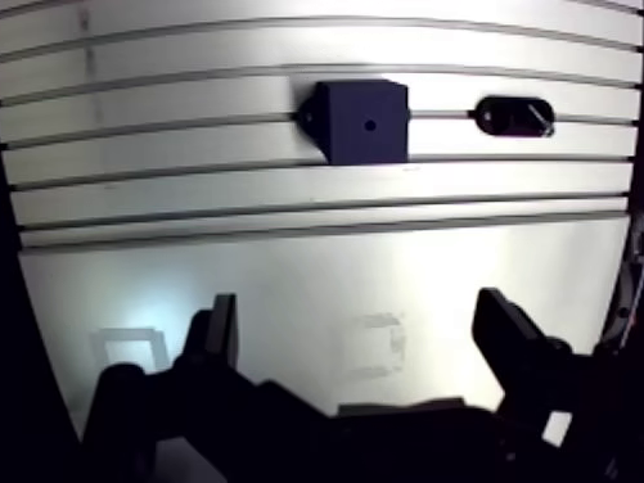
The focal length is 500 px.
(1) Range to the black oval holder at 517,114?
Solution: It's roughly 48cm from the lens.
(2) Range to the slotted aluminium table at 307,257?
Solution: It's roughly 55cm from the lens.
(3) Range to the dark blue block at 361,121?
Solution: It's roughly 43cm from the lens.
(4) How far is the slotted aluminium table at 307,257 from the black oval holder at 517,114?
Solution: 29cm
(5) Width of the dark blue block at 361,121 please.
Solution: Close to 8cm.
